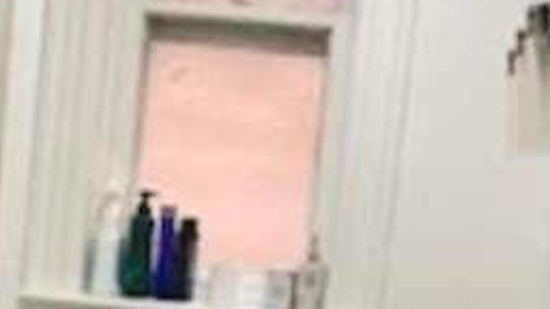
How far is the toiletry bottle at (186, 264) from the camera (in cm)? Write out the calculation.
Edge pixels: (189, 216), (184, 302)
True size ≈ 18.3 cm
Size in pixels = √((189 − 184)² + (302 − 216)²) = 86 px
Focal length ≈ 1430 px
Distance = focal length × true size ÷ size in pixels = 1430 × 18.3 ÷ 86 = 304.3 cm
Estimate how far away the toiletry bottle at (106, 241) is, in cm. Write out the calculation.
Edge pixels: (112, 187), (103, 297)
True size ≈ 23.6 cm
Size in pixels = √((112 − 103)² + (297 − 187)²) = 110 px
Distance = focal length × true size ÷ size in pixels = 1430 × 23.6 ÷ 110 = 306.8 cm
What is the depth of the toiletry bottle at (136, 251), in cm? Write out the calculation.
Edge pixels: (140, 192), (133, 298)
True size ≈ 22.6 cm
Size in pixels = √((140 − 133)² + (298 − 192)²) = 106 px
Distance = focal length × true size ÷ size in pixels = 1430 × 22.6 ÷ 106 = 304.9 cm
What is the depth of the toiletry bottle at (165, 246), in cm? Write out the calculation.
Edge pixels: (168, 205), (160, 300)
True size ≈ 20.0 cm
Size in pixels = √((168 − 160)² + (300 − 205)²) = 95 px
Distance = focal length × true size ÷ size in pixels = 1430 × 20.0 ÷ 95 = 301.1 cm
